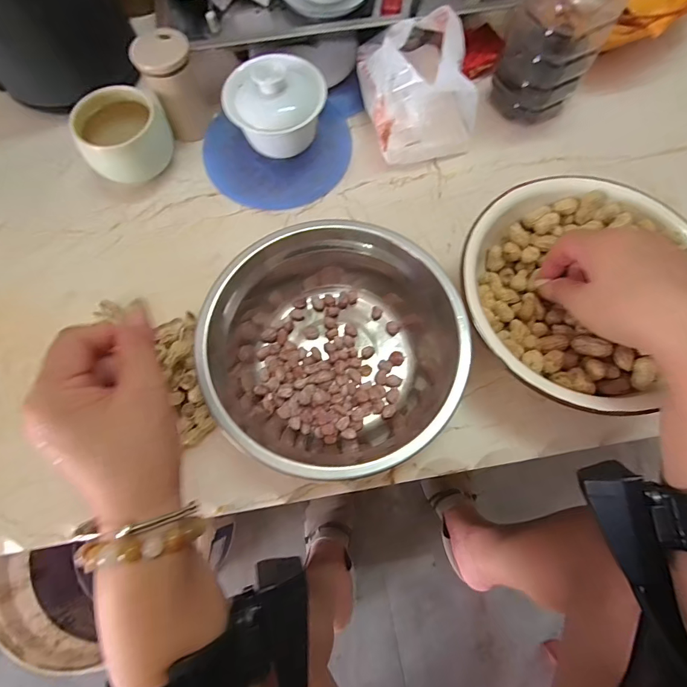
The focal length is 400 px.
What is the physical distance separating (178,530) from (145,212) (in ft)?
1.065

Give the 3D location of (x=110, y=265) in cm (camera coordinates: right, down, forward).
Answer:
(-22.3, -7.4, 38.4)

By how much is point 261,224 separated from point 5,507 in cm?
32.1

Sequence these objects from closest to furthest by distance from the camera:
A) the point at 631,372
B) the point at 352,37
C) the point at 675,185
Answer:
the point at 631,372 → the point at 675,185 → the point at 352,37

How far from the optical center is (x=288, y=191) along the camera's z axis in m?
0.411

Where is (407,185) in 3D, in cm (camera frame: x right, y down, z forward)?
(6.6, -16.3, 41.2)

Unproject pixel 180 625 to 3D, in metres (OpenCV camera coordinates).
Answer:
(-0.082, 0.141, 0.201)

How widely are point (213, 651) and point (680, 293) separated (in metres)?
0.316

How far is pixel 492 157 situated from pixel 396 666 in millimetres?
766

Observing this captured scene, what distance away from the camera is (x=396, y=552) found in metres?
0.718

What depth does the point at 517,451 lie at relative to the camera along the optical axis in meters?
0.322

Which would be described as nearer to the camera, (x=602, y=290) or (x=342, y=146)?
(x=602, y=290)

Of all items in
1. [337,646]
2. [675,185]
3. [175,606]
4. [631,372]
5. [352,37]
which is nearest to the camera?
[175,606]

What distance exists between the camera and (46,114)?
46.0 cm

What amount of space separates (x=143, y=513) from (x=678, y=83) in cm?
66.4

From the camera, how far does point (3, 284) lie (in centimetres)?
37.8

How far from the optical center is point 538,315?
330 mm

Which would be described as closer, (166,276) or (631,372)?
(631,372)

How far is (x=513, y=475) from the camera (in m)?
0.709

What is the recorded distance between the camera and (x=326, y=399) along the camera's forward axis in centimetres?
32.5

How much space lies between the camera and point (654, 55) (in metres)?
0.468

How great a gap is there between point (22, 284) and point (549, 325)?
1.553 feet

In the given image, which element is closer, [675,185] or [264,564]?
[264,564]
